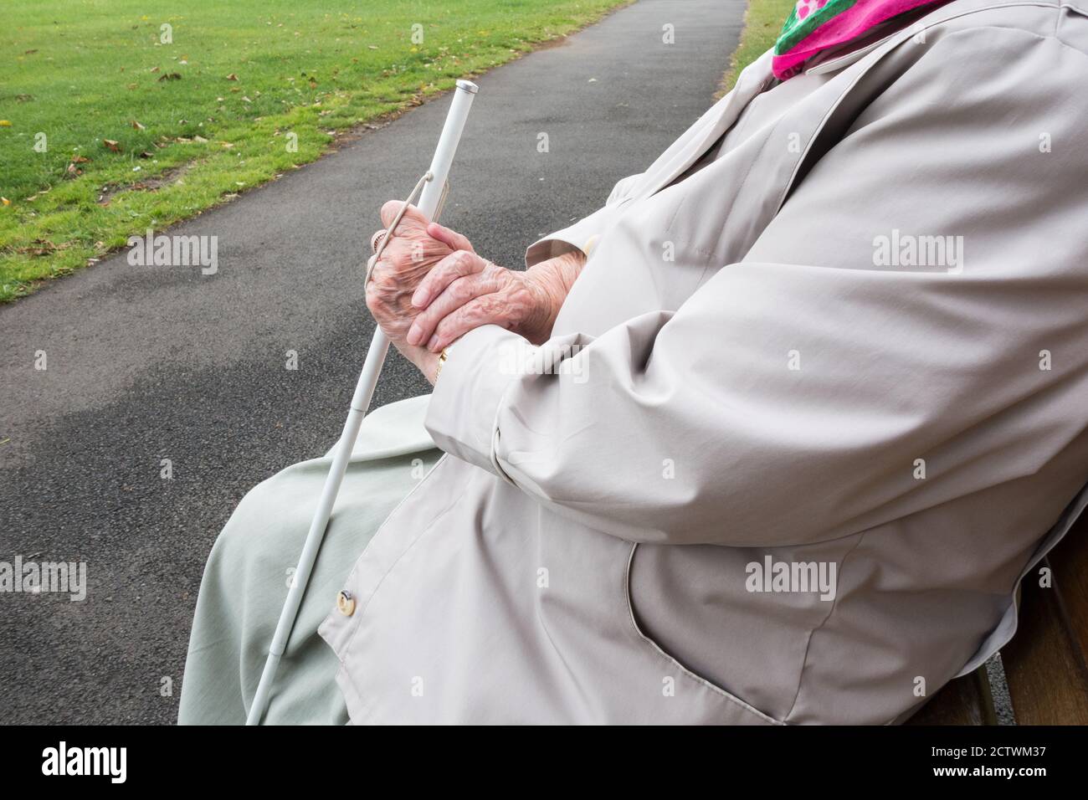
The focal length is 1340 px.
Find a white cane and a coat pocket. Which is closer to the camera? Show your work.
White cane: at (363, 394), depth ~ 130.4 cm
Coat pocket: at (678, 664), depth ~ 107.0 cm
Compare the depths: 107.0 < 130.4
Closer to the camera: coat pocket
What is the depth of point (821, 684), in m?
1.061
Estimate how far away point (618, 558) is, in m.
1.084
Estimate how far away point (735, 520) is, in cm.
100.6
